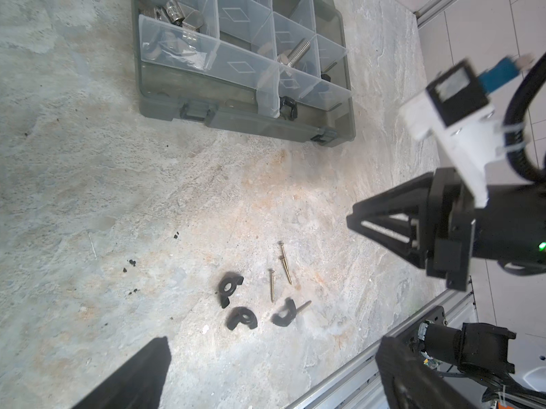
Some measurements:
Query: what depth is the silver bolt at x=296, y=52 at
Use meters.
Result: 0.343 m
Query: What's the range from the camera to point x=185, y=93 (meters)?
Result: 0.275 m
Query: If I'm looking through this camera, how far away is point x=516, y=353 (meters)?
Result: 0.363 m
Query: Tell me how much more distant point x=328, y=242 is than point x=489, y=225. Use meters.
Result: 0.195 m
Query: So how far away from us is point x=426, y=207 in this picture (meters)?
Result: 0.194 m
